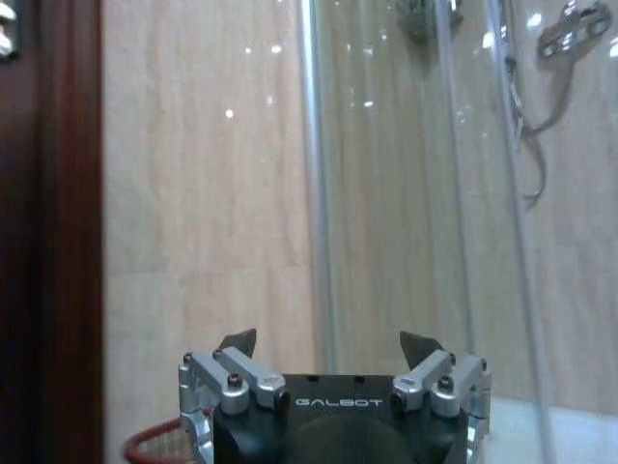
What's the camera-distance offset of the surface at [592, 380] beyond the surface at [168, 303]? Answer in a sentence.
The extra depth of the surface at [592, 380] over the surface at [168, 303] is 20.0 inches.
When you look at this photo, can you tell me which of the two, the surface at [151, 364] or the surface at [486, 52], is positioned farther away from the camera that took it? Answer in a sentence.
Between the surface at [151, 364] and the surface at [486, 52], the one lying at greater depth is the surface at [486, 52].
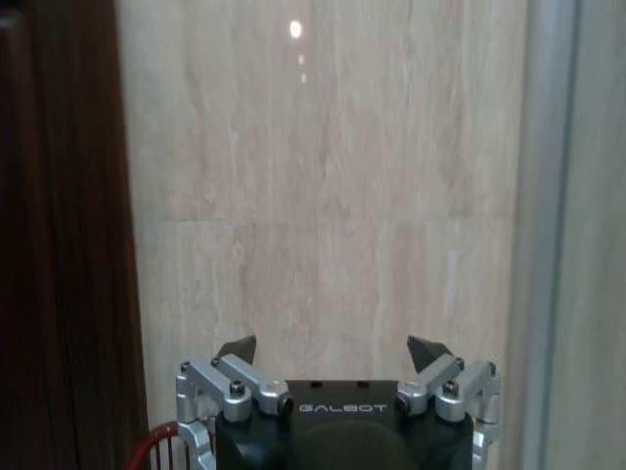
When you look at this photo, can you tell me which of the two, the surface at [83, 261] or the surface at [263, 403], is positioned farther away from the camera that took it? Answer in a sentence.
Between the surface at [83, 261] and the surface at [263, 403], the one lying at greater depth is the surface at [83, 261].
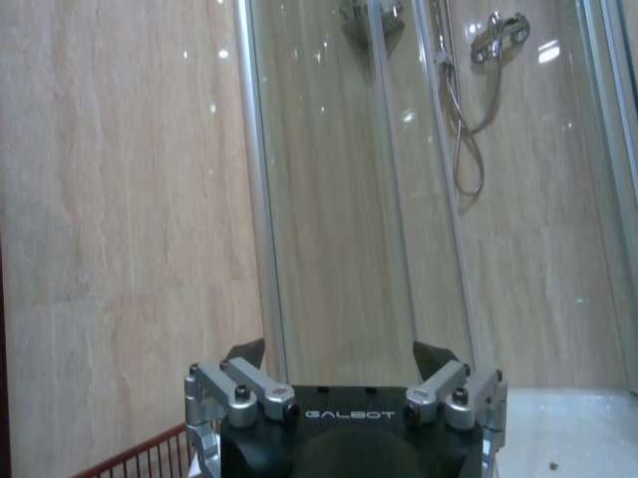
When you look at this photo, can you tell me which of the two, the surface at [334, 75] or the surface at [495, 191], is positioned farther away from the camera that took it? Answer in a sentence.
Between the surface at [334, 75] and the surface at [495, 191], the one lying at greater depth is the surface at [495, 191].
